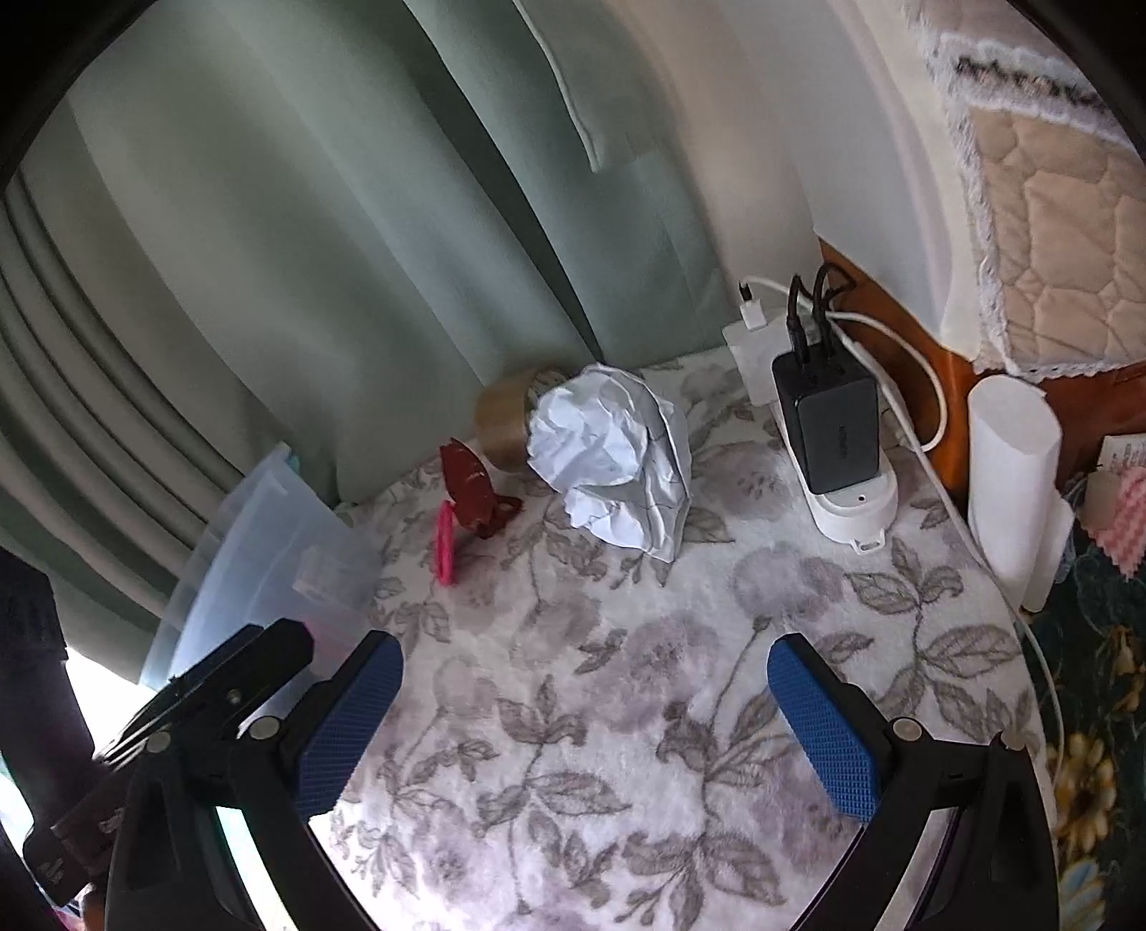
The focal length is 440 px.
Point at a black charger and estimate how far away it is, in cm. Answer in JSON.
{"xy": [829, 399], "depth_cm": 16.3}
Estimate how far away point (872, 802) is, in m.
0.05
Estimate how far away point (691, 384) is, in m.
0.36
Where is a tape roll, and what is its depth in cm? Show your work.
Pixel: (503, 412)
Edge pixels: (489, 460), (531, 369)
Apparent span = √((531 − 489)² + (460 − 369)²) = 100 px
Real span ≈ 8.1 cm
Distance from the camera = focal length × real span ÷ apparent span = 440 × 8.1 ÷ 100 = 35.6 cm
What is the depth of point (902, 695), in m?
0.15
